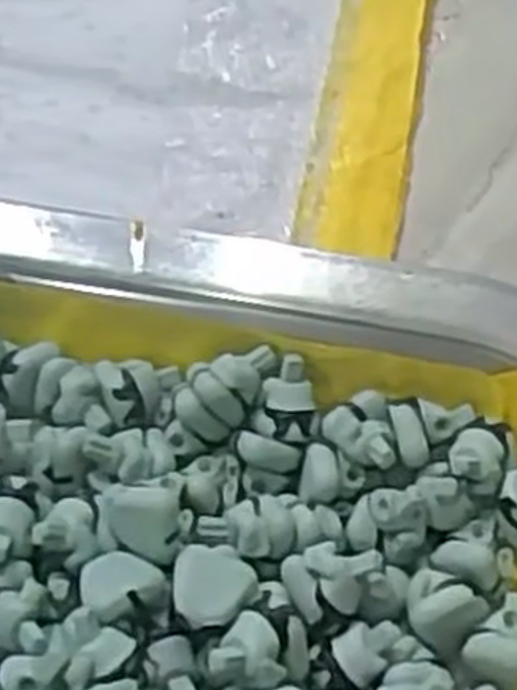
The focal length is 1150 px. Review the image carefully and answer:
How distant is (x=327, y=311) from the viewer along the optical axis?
202mm

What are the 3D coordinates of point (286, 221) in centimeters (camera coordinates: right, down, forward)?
(0.6, -2.5, 22.8)

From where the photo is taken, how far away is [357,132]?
0.24 metres

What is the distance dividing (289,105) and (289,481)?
0.08 metres

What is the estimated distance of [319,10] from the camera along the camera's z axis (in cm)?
25.0

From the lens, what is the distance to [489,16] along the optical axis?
0.26 meters

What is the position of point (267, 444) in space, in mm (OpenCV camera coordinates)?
(1, 16, 196)

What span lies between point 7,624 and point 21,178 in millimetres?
91

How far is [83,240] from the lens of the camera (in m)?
0.20

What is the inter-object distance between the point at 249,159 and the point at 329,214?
0.02 meters

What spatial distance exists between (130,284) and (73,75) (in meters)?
0.06

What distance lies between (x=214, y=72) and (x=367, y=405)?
0.08 m

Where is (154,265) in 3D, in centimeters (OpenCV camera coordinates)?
(-1.8, -1.4, 20.3)

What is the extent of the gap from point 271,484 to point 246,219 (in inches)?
2.21

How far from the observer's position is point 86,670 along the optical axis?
17.0 centimetres

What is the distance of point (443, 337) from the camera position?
7.88 inches

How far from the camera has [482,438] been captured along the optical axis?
0.20 metres

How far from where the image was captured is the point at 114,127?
0.770 ft
